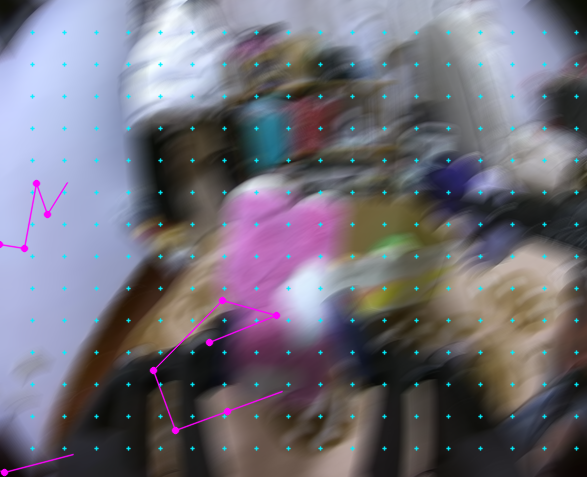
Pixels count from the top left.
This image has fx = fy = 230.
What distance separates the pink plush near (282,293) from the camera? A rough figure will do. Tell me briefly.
Roughly 91mm from the viewpoint.
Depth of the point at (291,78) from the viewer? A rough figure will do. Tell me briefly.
Roughly 859mm from the viewpoint.
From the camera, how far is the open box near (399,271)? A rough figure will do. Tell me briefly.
I'd estimate 246mm.
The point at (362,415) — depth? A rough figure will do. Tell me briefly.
About 194mm from the camera.
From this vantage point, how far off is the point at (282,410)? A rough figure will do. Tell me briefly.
210mm from the camera.
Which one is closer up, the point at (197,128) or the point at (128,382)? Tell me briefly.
That's the point at (128,382).
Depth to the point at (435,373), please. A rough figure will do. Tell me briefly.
56mm or so.
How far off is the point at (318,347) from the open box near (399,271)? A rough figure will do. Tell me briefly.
195mm or so.
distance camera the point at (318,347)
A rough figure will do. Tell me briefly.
That's 92mm.
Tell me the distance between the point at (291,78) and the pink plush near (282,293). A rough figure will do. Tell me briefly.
About 1084mm.
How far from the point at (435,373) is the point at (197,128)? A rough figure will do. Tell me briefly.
About 1111mm.
